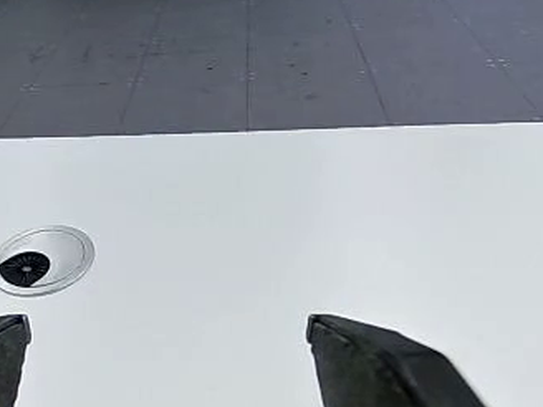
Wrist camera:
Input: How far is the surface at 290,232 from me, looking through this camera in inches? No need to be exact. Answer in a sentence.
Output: I'd say 12 inches.
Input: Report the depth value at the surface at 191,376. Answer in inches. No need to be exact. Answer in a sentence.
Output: It's 8 inches away.
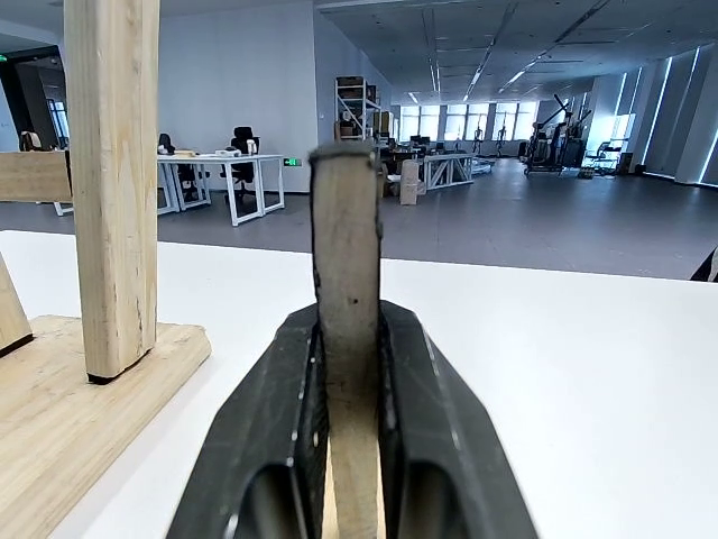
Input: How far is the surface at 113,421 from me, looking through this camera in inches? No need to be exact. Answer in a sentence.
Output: I'd say 6 inches.
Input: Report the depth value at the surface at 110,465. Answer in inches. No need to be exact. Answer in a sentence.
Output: It's 6 inches away.
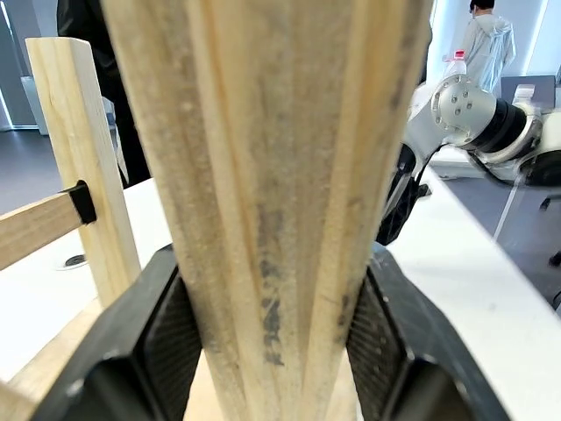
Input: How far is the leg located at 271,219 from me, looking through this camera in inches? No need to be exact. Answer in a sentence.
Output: I'd say 2 inches.
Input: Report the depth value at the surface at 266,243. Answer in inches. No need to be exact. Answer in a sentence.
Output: It's 2 inches away.
